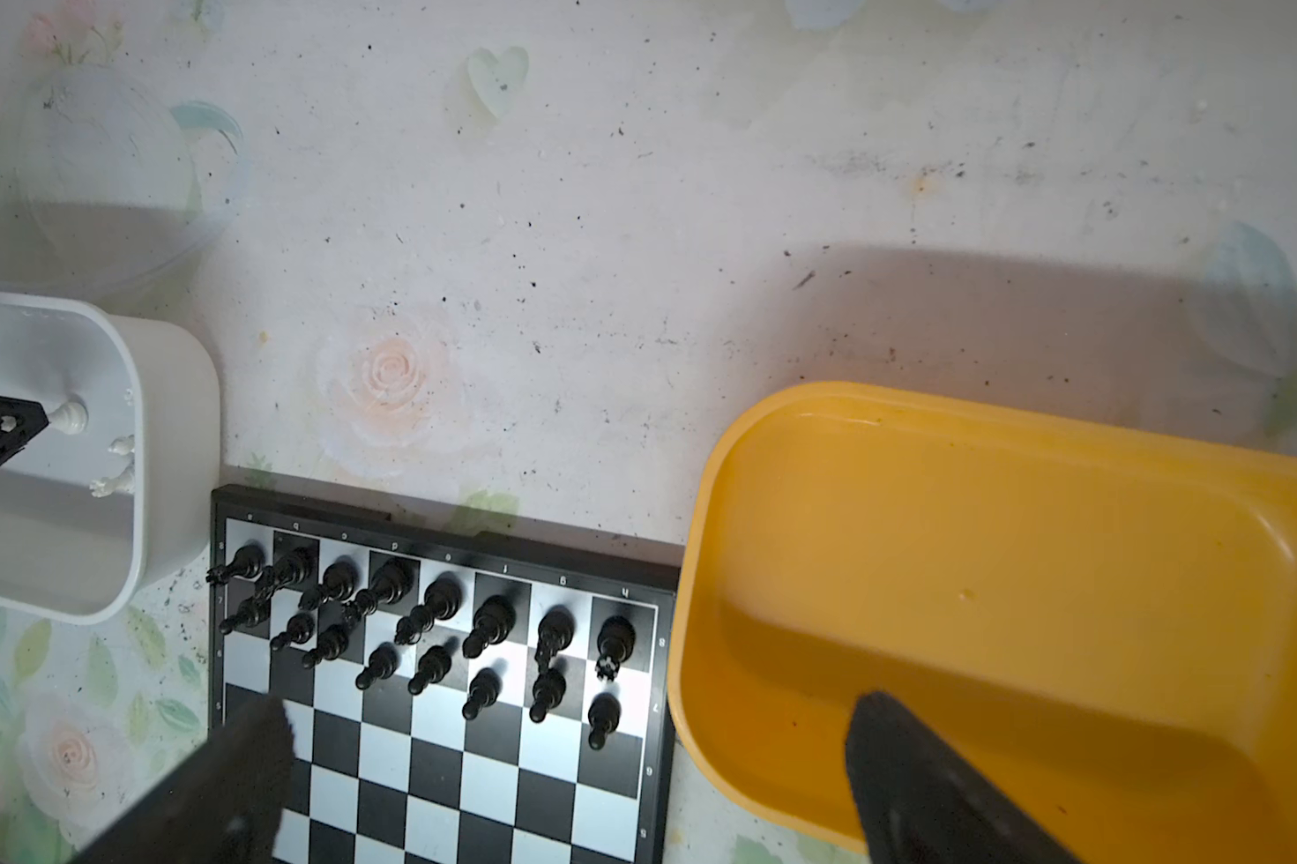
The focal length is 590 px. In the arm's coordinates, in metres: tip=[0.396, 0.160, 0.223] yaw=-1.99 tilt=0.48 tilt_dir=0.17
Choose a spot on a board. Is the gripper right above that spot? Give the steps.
Board: pixel (424, 795)
Where the gripper would land: (682, 463)
Error right in the image ≈ -0.138 m
Error up in the image ≈ -0.177 m
Image right, in the arm's axes = (cos(yaw), sin(yaw)) = (cos(-1.99), sin(-1.99)) = (-0.407, -0.913)
Image up, in the arm's axes = (-sin(yaw), cos(yaw)) = (0.913, -0.407)
Move = error right * image right + error up * image up = -0.138 * (-0.407, -0.913) + (-0.177) * (0.913, -0.407) = (-0.105, 0.198) m
New position = tip + move = (0.396, 0.160) + (-0.105, 0.198) = (0.291, 0.358) m
Length of the move = sqrt((-0.105)^2 + 0.198^2) = 0.224 m
Lined up (within 0.02 m)? 0.224 >= 0.02, so no
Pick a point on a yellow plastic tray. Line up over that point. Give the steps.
Yellow plastic tray: pixel (1147, 612)
Where the gripper would land: (682, 463)
Error right in the image ≈ 0.193 m
Error up in the image ≈ -0.048 m
Image right, in the arm's axes = (cos(yaw), sin(yaw)) = (cos(-1.99), sin(-1.99)) = (-0.407, -0.913)
Image up, in the arm's axes = (-sin(yaw), cos(yaw)) = (0.913, -0.407)
Move = error right * image right + error up * image up = 0.193 * (-0.407, -0.913) + (-0.048) * (0.913, -0.407) = (-0.122, -0.157) m
New position = tip + move = (0.396, 0.160) + (-0.122, -0.157) = (0.274, 0.003) m
Length of the move = sqrt((-0.122)^2 + (-0.157)^2) = 0.199 m
Lined up before the move (within 0.02 m)? 0.199 >= 0.02, so no
